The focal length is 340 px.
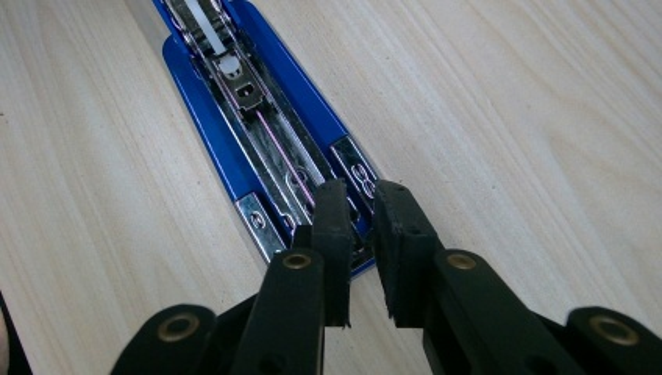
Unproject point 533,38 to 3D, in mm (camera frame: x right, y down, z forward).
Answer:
(95, -70, 158)

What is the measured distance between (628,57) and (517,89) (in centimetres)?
5.4

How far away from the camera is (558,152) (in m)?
0.148

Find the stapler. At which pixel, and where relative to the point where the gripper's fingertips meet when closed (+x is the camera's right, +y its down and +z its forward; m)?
(236,102), offset (-0.043, -0.038, 0.012)

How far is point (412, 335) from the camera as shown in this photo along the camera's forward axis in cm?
13.6

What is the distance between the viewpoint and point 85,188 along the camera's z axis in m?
0.152

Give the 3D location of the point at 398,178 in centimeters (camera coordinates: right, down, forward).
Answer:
(3.0, -0.4, 14.8)

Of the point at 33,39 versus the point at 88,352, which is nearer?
the point at 88,352

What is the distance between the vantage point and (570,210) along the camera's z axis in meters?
0.143

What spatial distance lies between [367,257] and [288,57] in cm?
9.4

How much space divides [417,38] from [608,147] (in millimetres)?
97

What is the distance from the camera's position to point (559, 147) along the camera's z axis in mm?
148

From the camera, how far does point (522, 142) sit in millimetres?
149

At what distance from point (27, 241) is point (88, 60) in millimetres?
89

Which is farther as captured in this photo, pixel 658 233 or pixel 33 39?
pixel 33 39

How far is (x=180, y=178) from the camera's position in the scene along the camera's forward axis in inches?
5.95

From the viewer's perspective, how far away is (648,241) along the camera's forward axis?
140 millimetres

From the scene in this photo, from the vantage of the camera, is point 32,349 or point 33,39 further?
point 33,39
